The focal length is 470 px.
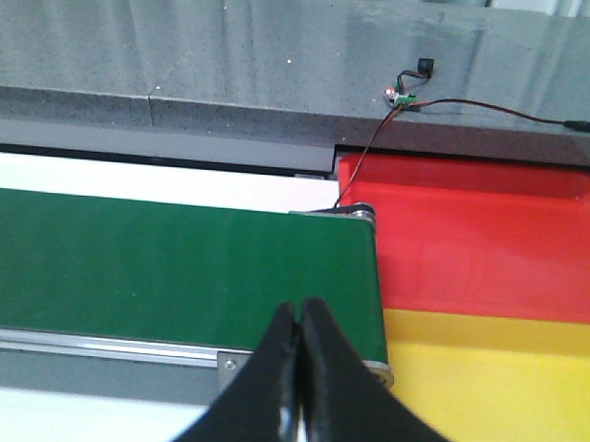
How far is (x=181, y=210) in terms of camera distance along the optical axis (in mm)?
416

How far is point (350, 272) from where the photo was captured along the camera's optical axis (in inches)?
14.52

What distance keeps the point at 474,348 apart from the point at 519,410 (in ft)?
0.185

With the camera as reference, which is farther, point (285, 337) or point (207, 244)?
point (207, 244)

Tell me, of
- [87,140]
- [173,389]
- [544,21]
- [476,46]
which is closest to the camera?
[173,389]

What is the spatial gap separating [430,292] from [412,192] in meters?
0.171

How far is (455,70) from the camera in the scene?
68.5 cm

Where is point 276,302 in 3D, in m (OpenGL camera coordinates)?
(-0.013, -0.058, -0.341)

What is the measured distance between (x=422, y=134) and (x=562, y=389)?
0.966ft

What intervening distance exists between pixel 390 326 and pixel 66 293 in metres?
0.253

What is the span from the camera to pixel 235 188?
1.879 feet

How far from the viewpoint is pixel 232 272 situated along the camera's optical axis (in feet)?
1.186

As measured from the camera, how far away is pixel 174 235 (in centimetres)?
39.0

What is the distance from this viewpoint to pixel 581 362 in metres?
0.399

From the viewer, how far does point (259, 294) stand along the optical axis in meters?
0.345

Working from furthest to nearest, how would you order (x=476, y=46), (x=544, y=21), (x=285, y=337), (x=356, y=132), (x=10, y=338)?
(x=544, y=21) > (x=476, y=46) > (x=356, y=132) > (x=10, y=338) > (x=285, y=337)

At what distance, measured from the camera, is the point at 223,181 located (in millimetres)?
583

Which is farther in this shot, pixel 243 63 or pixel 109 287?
pixel 243 63

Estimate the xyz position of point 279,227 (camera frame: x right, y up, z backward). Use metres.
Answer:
(-0.013, -0.006, -0.406)

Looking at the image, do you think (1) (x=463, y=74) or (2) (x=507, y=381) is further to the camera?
(1) (x=463, y=74)

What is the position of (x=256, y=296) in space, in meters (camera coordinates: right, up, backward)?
(-0.028, -0.055, -0.344)

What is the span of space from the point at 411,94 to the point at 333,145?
10.9 centimetres

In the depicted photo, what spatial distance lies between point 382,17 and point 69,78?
1.949 feet
